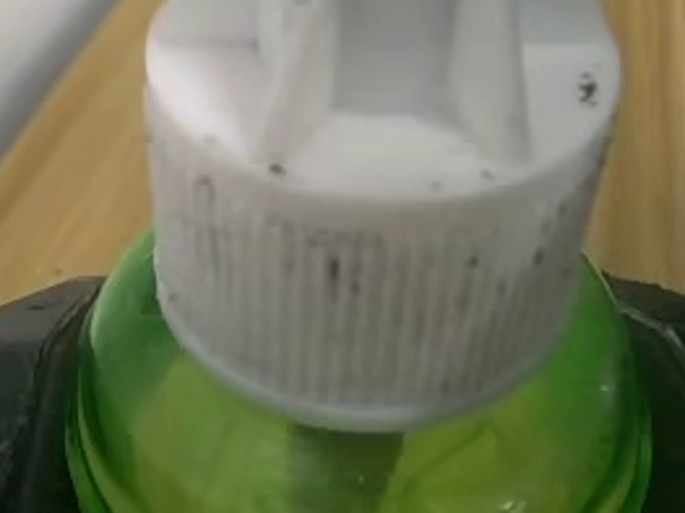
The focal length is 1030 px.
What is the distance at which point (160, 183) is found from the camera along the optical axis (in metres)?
0.060

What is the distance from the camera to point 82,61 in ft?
1.227

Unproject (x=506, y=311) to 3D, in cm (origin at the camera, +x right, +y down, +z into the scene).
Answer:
(0.9, 0.3, 5.9)

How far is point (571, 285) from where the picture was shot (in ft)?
0.211

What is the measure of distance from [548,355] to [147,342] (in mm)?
26

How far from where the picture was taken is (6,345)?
0.241 ft

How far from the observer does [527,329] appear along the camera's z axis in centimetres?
6.2

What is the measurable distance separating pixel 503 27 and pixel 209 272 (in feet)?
0.069

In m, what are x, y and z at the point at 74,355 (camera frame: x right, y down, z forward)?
(-0.020, 0.007, 0.074)

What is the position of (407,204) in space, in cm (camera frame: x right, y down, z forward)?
(0.3, -0.3, 5.4)

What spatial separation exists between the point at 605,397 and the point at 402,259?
0.024 metres

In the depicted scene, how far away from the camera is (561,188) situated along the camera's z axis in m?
0.057

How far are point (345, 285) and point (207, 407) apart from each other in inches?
0.61

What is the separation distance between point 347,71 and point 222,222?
1.1 cm

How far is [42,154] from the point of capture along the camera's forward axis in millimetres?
336

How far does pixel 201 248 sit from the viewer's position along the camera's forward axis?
0.059 metres

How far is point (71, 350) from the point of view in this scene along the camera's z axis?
0.244ft

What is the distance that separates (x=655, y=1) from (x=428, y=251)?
40.1 centimetres
